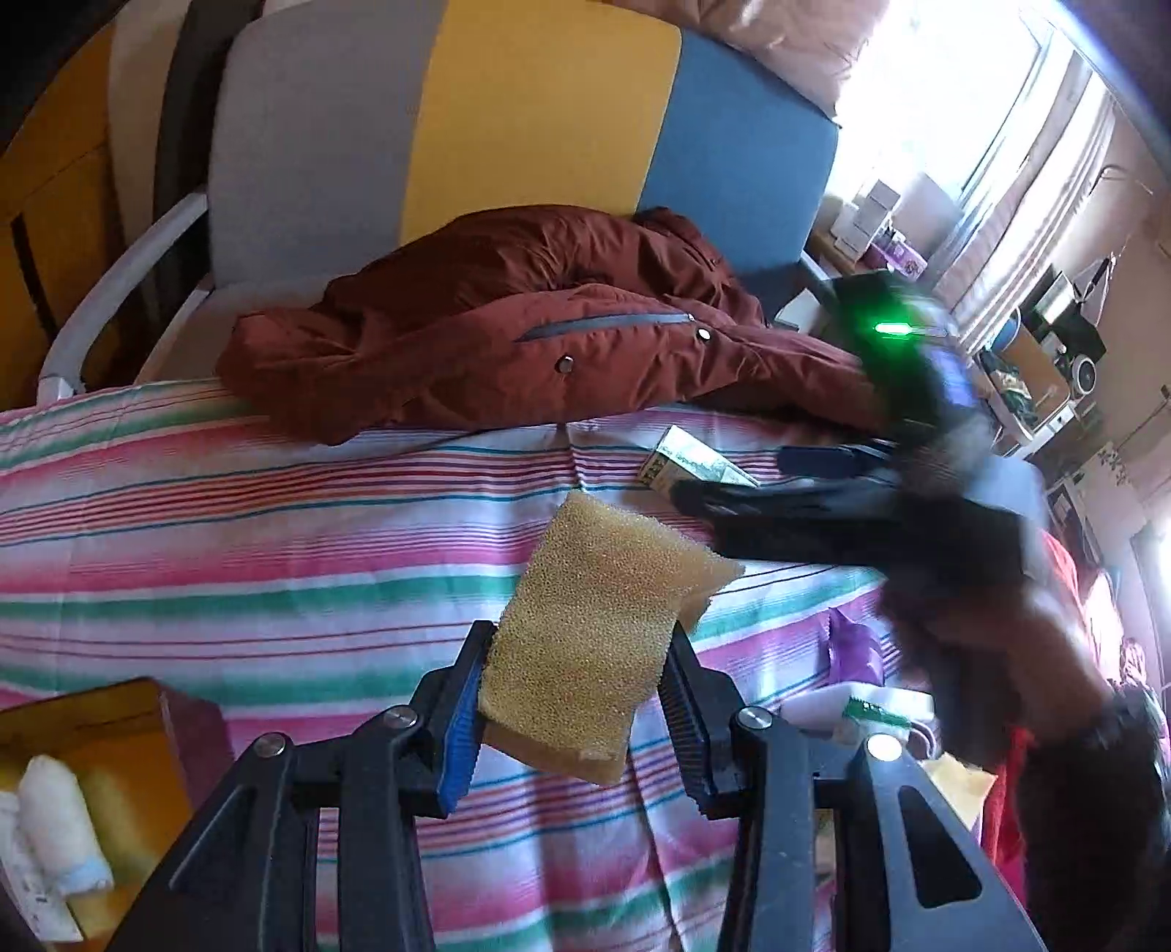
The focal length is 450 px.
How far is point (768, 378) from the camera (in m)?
0.316
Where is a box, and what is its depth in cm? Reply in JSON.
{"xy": [681, 458], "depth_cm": 26.5}
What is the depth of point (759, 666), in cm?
24.1
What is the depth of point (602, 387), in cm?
26.9
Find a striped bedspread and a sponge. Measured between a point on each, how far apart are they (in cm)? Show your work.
Striped bedspread: pixel (286, 583), depth ~ 19.2 cm
Sponge: pixel (583, 636), depth ~ 10.3 cm
Difference in the image plane ~ 14.8 cm
Depth difference = 19.2 - 10.3 = 8.9 cm
Distance = sqrt(difference in the image plane**2 + depth difference**2) = sqrt(14.8**2 + 8.9**2) = 17.3 cm
